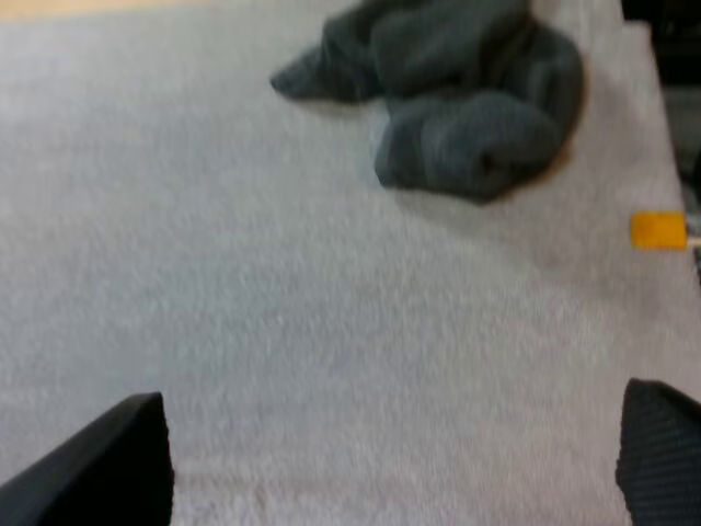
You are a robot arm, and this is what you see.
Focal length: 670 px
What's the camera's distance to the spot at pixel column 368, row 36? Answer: 53.5 centimeters
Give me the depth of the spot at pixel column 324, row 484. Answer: 40.9 centimeters
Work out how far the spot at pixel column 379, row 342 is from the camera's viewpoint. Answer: 45.0 centimeters
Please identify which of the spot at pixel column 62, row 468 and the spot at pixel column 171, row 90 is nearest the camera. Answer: the spot at pixel column 62, row 468
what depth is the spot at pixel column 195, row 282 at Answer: 50.1 centimeters
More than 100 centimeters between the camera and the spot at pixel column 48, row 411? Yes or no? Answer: no
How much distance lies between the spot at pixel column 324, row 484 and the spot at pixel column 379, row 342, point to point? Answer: 9.9 centimeters
